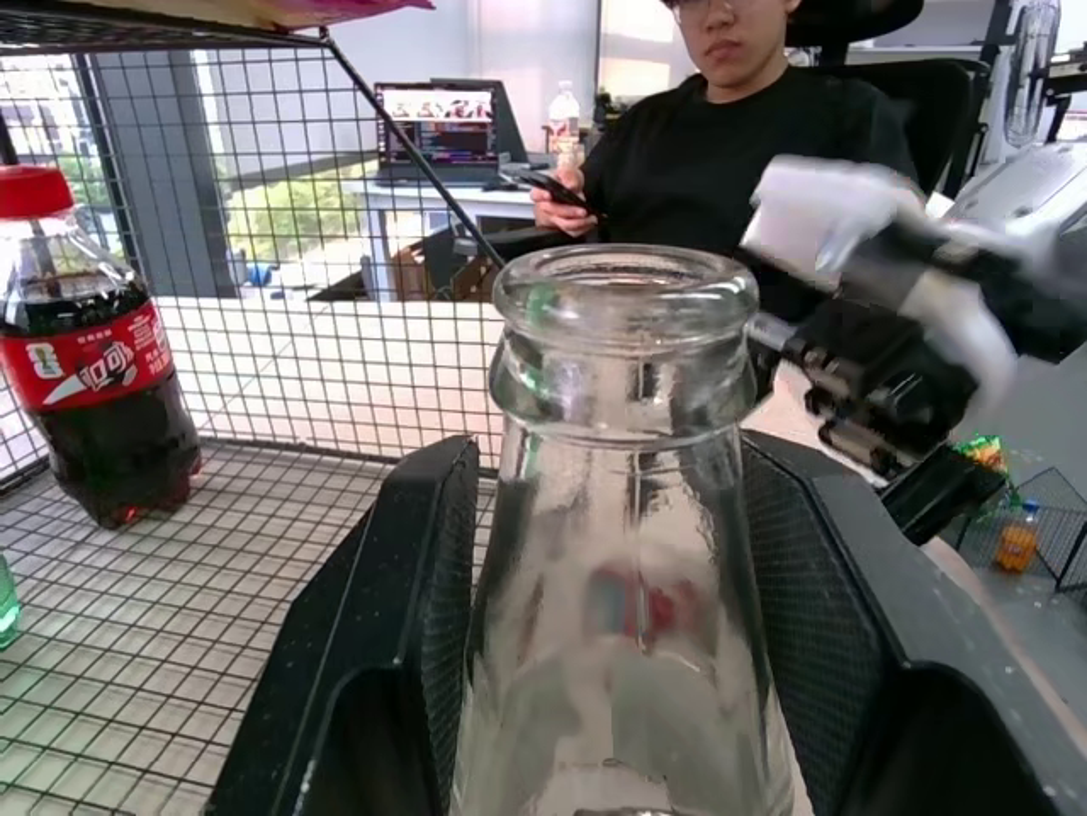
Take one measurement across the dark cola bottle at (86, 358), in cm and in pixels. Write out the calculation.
Physical span ~ 15.3 cm
Opposite edges: (26, 167), (135, 514)
Span in the image = sqrt((135 - 26)**2 + (514 - 167)**2) = 364 px
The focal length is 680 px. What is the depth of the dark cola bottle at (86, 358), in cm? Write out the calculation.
Distance from the camera = focal length * physical span / span in the image = 680 * 15.3 / 364 = 28.6 cm
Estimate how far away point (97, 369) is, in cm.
27.3
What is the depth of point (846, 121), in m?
0.925
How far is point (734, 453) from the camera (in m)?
0.086
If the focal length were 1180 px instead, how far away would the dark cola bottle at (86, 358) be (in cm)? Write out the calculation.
Distance from the camera = focal length * physical span / span in the image = 1180 * 15.3 / 364 = 49.6 cm
